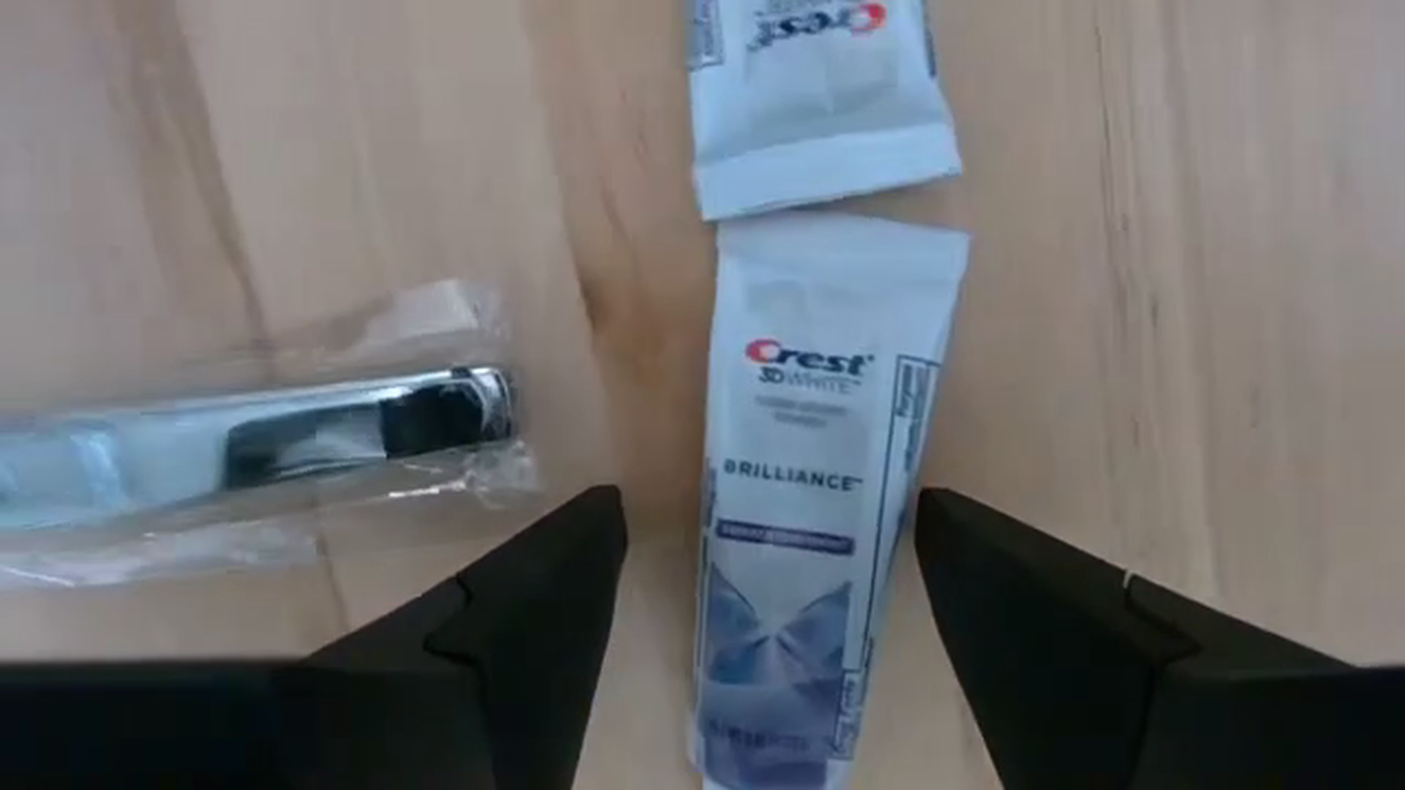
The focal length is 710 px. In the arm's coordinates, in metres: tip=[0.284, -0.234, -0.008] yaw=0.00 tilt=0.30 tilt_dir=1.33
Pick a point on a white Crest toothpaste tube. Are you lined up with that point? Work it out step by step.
White Crest toothpaste tube: pixel (837, 284)
Spot straight below the gripper: (774, 525)
Gap right in the image ~ 0.007 m
Gap up in the image ~ 0.036 m
Image right, in the arm's axes = (cos(yaw), sin(yaw)) = (cos(0.00), sin(0.00)) = (1.000, 0.000)
Image up, in the arm's axes = (-sin(yaw), cos(yaw)) = (0.000, 1.000)
Move = gap right * image right + gap up * image up = 0.007 * (1.000, 0.000) + 0.036 * (0.000, 1.000) = (0.007, 0.036) m
New position = tip + move = (0.284, -0.234) + (0.007, 0.036) = (0.291, -0.198) m
Length of the move = sqrt(0.007**2 + 0.036**2) = 0.037 m
Lined up (within 0.02 m)? 0.037 >= 0.02, so no
